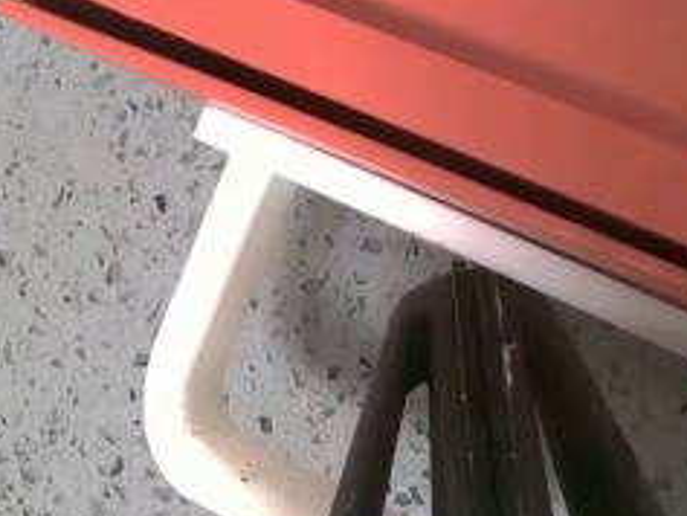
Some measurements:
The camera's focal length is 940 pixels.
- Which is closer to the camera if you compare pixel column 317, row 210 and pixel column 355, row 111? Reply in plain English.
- Pixel column 355, row 111 is the nearer one.
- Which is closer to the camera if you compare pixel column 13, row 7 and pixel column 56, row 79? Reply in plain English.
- Pixel column 13, row 7 is the nearer one.
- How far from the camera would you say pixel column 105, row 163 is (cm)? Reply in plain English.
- Estimated at 19.3 centimeters.
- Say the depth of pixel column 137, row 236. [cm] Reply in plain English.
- Looks like 19.0 centimeters.
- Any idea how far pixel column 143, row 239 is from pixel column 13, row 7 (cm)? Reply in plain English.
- I'd say 8.6 centimeters.
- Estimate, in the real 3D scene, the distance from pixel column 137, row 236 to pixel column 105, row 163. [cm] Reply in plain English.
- Estimated: 1.6 centimeters.
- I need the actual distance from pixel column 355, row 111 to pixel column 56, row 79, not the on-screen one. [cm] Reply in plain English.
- Close to 11.9 centimeters.
